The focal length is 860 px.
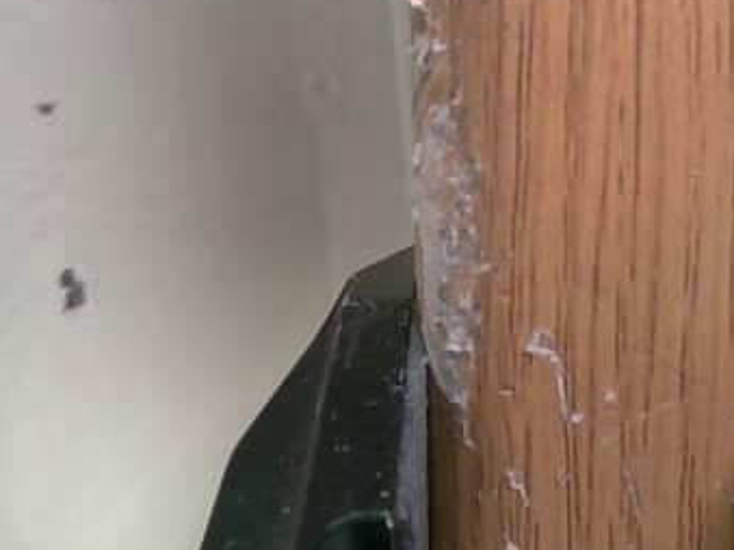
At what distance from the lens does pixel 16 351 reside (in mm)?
113

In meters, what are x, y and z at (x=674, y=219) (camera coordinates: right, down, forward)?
(0.021, -0.004, 0.058)

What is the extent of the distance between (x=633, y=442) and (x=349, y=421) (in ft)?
0.070

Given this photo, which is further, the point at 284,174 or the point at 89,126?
the point at 284,174

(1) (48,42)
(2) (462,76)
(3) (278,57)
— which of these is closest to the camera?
(2) (462,76)

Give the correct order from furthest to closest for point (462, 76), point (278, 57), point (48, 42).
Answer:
point (278, 57)
point (48, 42)
point (462, 76)

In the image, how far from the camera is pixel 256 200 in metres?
0.157

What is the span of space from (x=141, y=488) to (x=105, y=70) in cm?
6.1

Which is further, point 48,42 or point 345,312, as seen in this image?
point 48,42

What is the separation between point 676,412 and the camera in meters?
0.060

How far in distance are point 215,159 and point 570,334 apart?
9.9cm

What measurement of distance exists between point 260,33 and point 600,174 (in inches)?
4.43

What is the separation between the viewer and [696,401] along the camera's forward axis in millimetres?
60

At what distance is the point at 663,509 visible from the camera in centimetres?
6.3

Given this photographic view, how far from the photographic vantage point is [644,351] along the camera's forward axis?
2.34 inches

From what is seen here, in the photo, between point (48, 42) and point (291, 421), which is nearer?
point (291, 421)

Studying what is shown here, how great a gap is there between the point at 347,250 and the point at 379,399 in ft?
0.388

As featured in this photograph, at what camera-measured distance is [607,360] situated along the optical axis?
6.0 centimetres

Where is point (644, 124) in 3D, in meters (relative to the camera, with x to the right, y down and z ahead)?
(0.019, -0.010, 0.057)

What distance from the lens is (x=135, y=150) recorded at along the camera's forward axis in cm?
13.1

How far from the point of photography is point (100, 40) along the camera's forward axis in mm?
125

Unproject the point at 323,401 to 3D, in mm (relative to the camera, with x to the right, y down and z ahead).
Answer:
(-3, 10, 69)

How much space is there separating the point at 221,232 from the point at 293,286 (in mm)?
23
